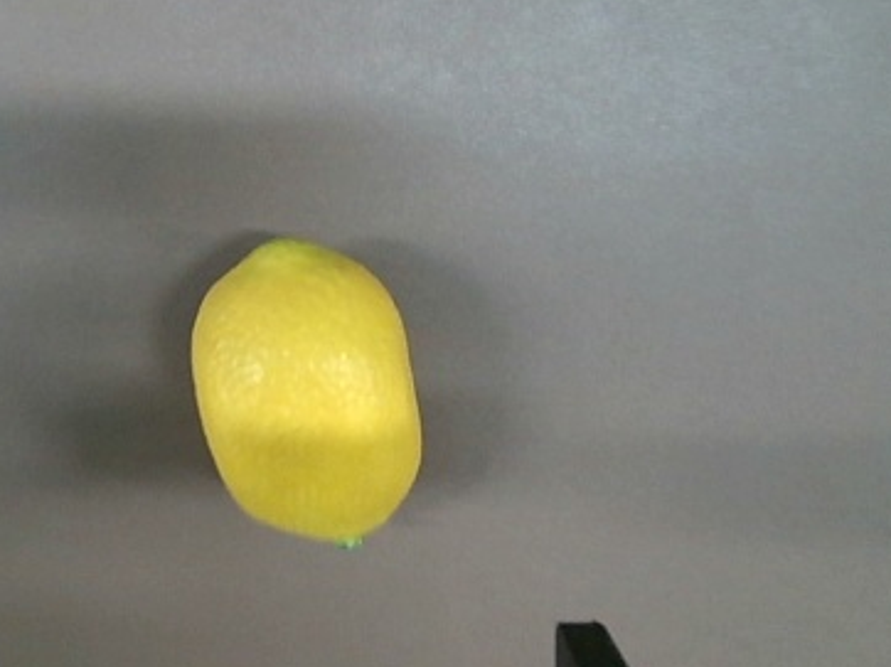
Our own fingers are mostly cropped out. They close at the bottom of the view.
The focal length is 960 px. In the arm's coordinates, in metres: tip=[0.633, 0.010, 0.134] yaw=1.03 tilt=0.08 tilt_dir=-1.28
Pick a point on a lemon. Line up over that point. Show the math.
Lemon: pixel (306, 390)
Spot straight below the gripper: (313, 463)
Gap right in the image ≈ -0.002 m
Gap up in the image ≈ 0.020 m
Image right, in the arm's axes = (cos(yaw), sin(yaw)) = (cos(1.03), sin(1.03)) = (0.515, 0.857)
Image up, in the arm's axes = (-sin(yaw), cos(yaw)) = (-0.857, 0.515)
Move = gap right × image right + gap up × image up = -0.002 × (0.515, 0.857) + 0.020 × (-0.857, 0.515) = (-0.018, 0.009) m
Goal = tip + move = (0.633, 0.010) + (-0.018, 0.009) = (0.615, 0.019) m
Distance to move = √((-0.018)² + 0.009²) = 0.02012 m
Lined up already (within 0.02 m)? 0.02012 ≥ 0.02, so no
